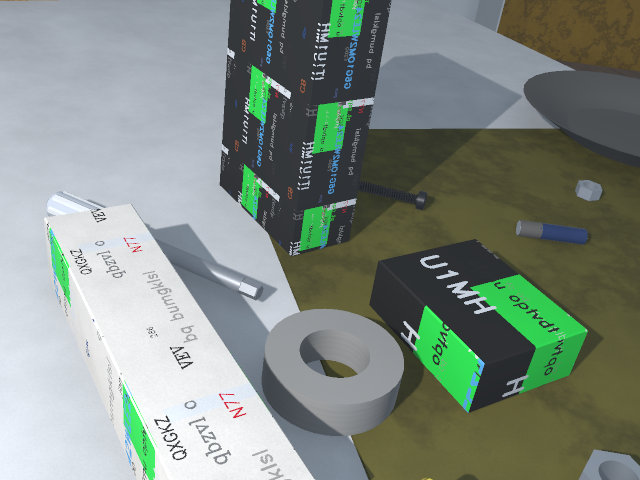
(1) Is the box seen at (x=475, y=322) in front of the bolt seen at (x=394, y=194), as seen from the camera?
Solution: Yes
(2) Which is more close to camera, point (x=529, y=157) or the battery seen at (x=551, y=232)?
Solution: Going with the battery seen at (x=551, y=232).
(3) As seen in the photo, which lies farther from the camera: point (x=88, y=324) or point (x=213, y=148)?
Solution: Probably point (x=213, y=148).
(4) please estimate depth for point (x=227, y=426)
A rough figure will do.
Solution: That's 25 cm.
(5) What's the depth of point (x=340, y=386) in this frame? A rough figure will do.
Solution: The camera is 30 cm from point (x=340, y=386).
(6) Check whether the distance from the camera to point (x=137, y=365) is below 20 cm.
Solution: No
